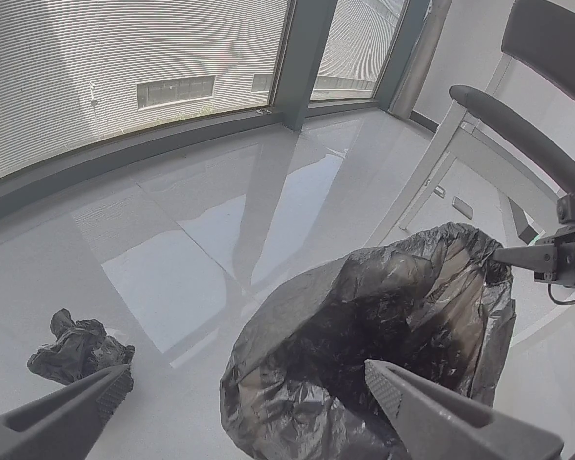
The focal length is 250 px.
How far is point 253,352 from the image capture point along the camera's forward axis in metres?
0.172

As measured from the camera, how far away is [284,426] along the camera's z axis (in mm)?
144

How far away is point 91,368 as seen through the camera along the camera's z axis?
209mm

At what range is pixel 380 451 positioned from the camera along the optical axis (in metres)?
0.137

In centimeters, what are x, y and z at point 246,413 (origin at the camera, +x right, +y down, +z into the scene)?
(-2.4, 12.9, 15.1)

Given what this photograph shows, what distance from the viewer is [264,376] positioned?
16.1 centimetres

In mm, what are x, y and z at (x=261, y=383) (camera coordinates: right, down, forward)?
(-15, 107, 159)

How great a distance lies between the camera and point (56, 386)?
0.764ft

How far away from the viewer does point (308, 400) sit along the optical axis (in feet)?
0.502

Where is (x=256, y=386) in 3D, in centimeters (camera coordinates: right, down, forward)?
(-1.8, 11.0, 15.8)

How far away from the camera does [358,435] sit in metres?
0.142

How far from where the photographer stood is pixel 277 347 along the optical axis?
0.548ft
